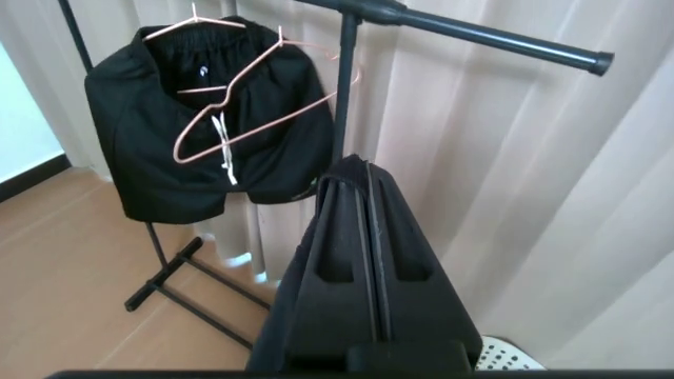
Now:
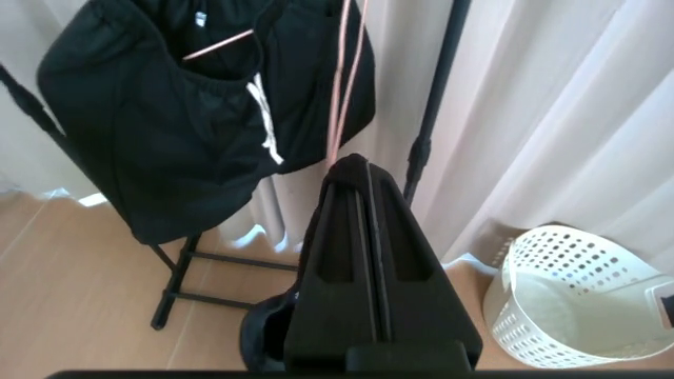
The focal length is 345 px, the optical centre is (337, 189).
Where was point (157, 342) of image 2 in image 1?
[124, 320]
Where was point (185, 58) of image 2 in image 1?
[179, 92]
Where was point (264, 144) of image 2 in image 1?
[223, 165]
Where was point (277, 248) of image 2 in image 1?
[256, 279]
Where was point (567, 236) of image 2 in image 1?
[516, 358]
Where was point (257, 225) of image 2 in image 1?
[247, 254]
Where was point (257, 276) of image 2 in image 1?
[228, 297]
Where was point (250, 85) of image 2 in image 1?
[213, 118]
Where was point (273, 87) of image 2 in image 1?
[241, 127]
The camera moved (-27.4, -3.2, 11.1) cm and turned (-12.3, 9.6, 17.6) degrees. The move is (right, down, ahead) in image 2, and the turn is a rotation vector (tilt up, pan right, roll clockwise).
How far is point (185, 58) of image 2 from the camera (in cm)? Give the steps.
Same point in image 1: (179, 92)
Lens distortion: small
With the camera's turn undone = (179, 92) rotated by (12.3, -9.6, -17.6) degrees = (47, 65)
Shift in x = 47 − 185 = -138 px
Pixels from centre = 47 − 337 = -290 px
Depth = (focal length × move right − pixels from centre × move ahead) ÷ shift = (345 × (-27.4) − (-290) × 11.1) ÷ (-138) = (-9453 − (-3219)) ÷ (-138) = -6234 ÷ (-138) = 45.2 cm
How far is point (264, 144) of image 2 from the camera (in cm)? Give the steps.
Same point in image 1: (223, 165)
Lens distortion: small
With the camera's turn undone = (223, 165) rotated by (12.3, -9.6, -17.6) degrees = (136, 134)
Shift in x = 136 − 264 = -128 px
Pixels from centre = 136 − 337 = -201 px
Depth = (focal length × move right − pixels from centre × move ahead) ÷ shift = (345 × (-27.4) − (-201) × 11.1) ÷ (-128) = (-9453 − (-2231.1)) ÷ (-128) = -7221.9 ÷ (-128) = 56.4 cm
